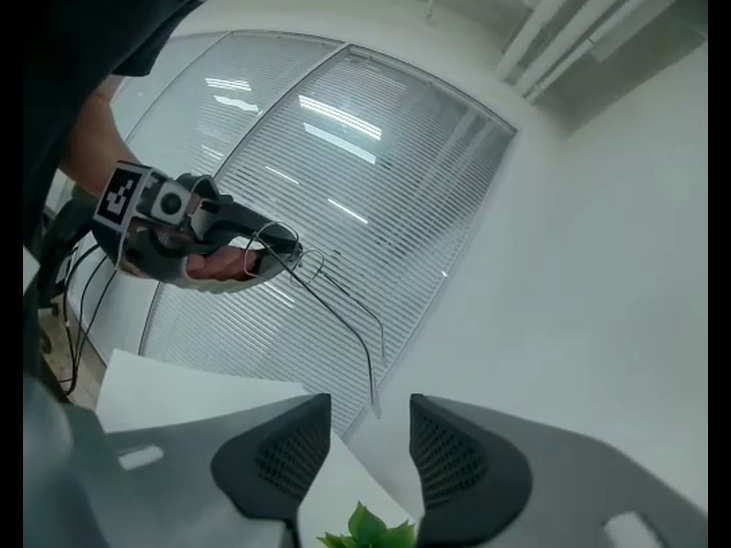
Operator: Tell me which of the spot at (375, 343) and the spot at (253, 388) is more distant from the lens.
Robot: spot at (375, 343)
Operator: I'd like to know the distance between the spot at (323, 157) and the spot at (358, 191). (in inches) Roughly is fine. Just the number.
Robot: 9
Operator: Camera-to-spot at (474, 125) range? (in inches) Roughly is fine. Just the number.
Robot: 33
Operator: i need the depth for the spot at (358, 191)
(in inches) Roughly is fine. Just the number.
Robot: 31
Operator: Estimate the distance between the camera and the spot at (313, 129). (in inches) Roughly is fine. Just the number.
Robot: 32
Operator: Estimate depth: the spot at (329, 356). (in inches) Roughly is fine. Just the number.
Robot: 28
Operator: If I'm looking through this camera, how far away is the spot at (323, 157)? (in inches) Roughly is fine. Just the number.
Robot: 31
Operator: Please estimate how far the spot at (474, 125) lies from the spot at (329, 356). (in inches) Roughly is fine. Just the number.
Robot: 50
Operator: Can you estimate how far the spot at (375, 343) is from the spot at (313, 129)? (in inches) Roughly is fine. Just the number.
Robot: 37
